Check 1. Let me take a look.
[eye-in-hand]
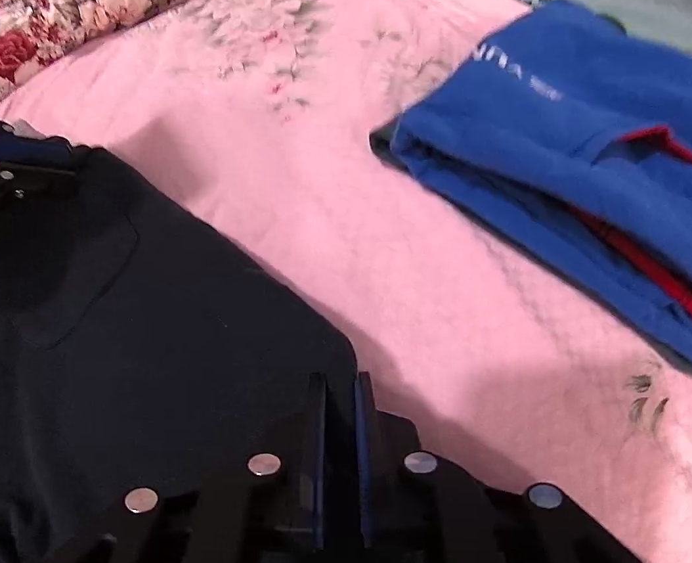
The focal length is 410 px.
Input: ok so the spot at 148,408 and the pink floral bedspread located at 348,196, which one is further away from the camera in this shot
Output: the pink floral bedspread located at 348,196
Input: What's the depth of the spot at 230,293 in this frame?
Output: 165 millimeters
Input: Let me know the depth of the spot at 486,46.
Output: 173 millimeters
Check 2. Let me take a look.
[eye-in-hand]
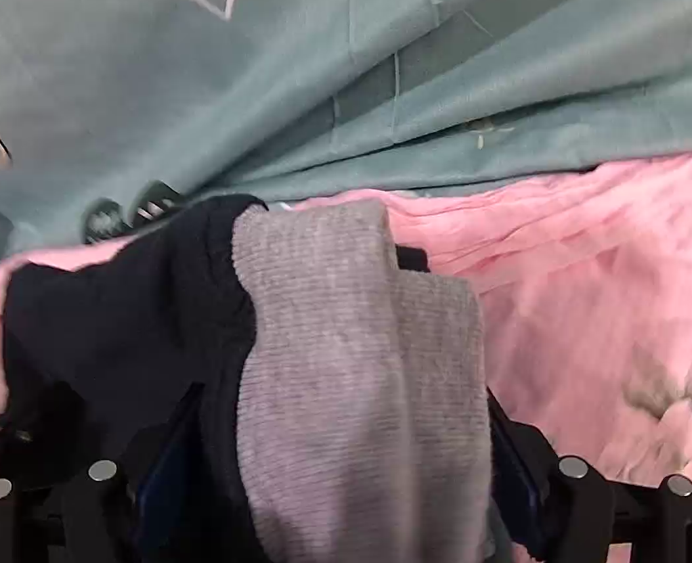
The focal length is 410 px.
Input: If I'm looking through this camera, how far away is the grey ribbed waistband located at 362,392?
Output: 77 millimeters
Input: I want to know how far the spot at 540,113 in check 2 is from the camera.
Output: 213 millimeters
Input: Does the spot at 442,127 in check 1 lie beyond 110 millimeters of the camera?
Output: yes
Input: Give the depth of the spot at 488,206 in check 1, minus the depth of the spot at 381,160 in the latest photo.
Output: -65 millimeters
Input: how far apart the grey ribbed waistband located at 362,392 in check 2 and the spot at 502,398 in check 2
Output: 117 millimeters
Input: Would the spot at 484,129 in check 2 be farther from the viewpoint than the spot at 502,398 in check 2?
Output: yes
